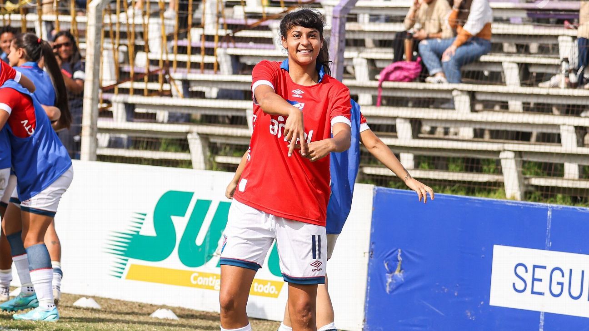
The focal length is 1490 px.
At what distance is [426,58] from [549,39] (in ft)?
6.01

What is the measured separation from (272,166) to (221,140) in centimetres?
1155

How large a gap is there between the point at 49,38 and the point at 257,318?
11.1 m

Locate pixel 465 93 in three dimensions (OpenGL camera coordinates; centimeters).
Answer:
(199, 84, -1736)

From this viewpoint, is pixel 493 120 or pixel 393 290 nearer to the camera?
pixel 393 290

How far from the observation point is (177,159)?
19.5 metres

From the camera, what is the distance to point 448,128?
64.4 feet

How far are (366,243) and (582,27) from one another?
18.7ft

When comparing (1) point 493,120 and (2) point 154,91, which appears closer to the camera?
(1) point 493,120

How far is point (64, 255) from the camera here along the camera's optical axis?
45.3 ft

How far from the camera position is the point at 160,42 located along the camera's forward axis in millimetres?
23266

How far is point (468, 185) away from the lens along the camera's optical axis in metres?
16.7

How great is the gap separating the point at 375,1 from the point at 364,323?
10226mm

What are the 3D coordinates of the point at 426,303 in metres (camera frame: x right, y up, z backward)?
(1.02, -1.07, -11.58)

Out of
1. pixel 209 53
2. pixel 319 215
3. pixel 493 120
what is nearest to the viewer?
pixel 319 215

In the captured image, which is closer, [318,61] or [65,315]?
[318,61]

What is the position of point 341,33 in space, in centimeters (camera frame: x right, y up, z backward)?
(47, 131, -1477)

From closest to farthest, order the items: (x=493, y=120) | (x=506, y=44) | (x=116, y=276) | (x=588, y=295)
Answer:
(x=588, y=295), (x=116, y=276), (x=493, y=120), (x=506, y=44)

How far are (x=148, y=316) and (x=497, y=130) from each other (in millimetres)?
6932

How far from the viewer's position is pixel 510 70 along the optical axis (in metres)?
17.8

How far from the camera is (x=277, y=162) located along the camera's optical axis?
6.93 m

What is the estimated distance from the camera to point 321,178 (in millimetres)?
7102

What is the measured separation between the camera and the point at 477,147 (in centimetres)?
1636
